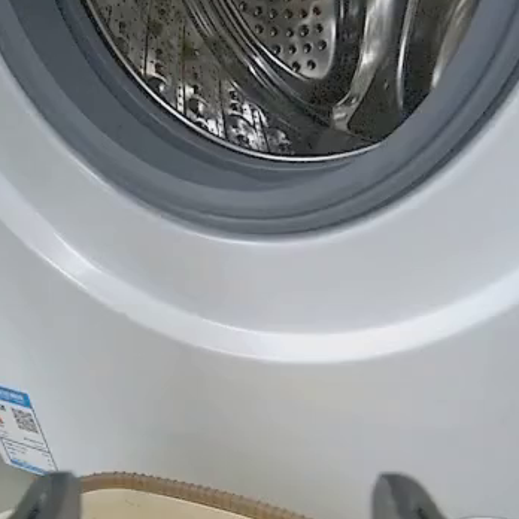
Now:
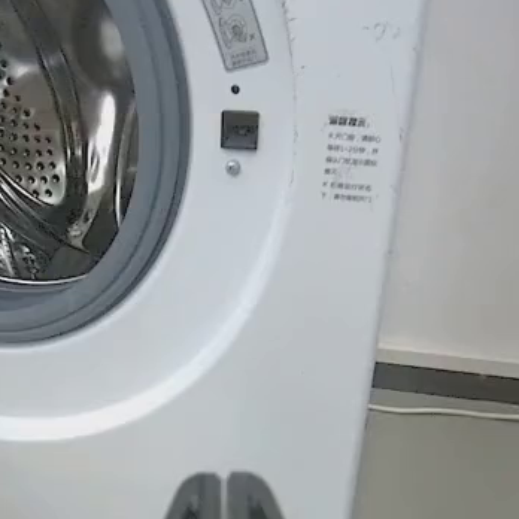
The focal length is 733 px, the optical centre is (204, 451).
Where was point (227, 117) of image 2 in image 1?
out of view
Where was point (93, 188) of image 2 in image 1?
[365, 60]
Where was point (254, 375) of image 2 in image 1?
out of view
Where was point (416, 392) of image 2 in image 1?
out of view
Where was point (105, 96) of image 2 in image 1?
out of view
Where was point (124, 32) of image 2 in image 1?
out of view
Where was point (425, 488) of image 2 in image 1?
out of view
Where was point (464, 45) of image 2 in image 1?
out of view
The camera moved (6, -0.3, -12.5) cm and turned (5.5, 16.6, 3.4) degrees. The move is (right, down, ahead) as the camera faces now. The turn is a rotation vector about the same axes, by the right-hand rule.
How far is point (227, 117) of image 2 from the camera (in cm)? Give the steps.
In image 1: out of view, so can't triangulate
Depth ≈ 43.0 cm
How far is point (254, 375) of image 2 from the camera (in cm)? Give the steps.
In image 1: out of view, so can't triangulate
Depth ≈ 50.6 cm
